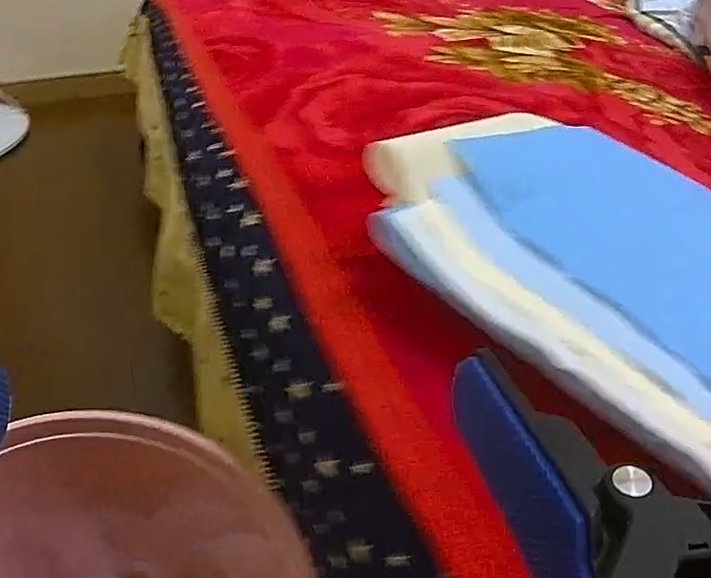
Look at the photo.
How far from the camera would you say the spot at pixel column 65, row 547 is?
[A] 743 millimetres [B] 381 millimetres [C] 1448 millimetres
[B]
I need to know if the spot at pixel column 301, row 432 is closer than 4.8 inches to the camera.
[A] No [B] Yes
[A]
